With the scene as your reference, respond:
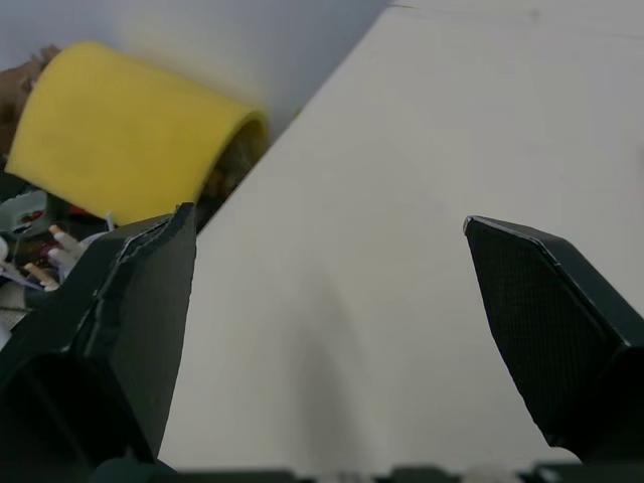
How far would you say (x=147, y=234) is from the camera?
0.074 metres

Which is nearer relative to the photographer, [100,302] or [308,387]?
[100,302]

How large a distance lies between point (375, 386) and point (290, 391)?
34 millimetres

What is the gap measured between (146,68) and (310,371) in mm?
910

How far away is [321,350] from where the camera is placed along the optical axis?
16.9 cm

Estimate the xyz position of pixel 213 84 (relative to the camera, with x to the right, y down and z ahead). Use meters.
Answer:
(-0.246, -0.359, 0.900)

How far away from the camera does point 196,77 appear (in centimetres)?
89.8

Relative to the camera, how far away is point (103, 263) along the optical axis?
0.210 ft

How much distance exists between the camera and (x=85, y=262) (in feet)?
0.214

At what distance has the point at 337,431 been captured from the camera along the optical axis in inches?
5.80

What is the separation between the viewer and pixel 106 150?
798 mm

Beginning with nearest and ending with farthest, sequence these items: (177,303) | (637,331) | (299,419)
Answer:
(637,331) → (177,303) → (299,419)

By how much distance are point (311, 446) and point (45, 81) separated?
3.378ft

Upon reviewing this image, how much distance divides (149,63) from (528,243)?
1.021 metres

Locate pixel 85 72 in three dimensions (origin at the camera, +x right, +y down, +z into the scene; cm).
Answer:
(-51.6, -36.8, 85.6)

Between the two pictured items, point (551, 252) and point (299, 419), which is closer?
point (551, 252)

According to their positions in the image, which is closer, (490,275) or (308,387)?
(490,275)

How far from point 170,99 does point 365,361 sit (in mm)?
819

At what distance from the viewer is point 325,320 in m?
0.177

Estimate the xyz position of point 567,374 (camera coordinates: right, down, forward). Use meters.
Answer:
(0.040, 0.022, 0.064)

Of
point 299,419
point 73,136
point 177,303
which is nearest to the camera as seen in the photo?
point 177,303

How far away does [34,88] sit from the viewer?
88.4 cm
